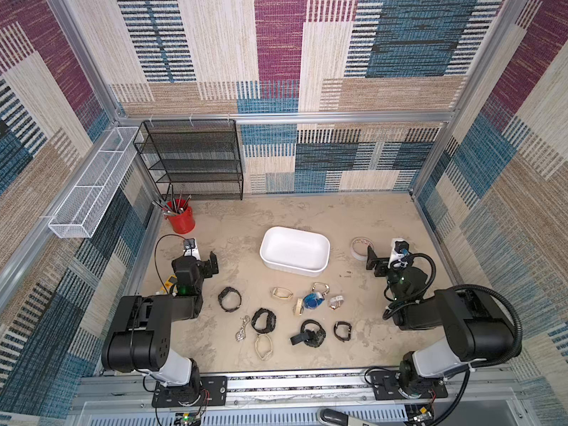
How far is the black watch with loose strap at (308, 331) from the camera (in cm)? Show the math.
Physical span ~ 8.1 cm
Opposite edges: (307, 344), (310, 318)
Apparent span = sqrt((310 - 307)**2 + (344 - 318)**2) = 26 px
Focal length ~ 270 px
Depth = focal length * physical span / apparent span = 270 * 8.1 / 26 = 84.1 cm
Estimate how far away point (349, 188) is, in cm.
126.1
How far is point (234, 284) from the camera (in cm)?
96.6
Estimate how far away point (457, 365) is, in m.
0.533
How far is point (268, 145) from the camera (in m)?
1.077
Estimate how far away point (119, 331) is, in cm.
46.7
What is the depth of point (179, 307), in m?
0.614
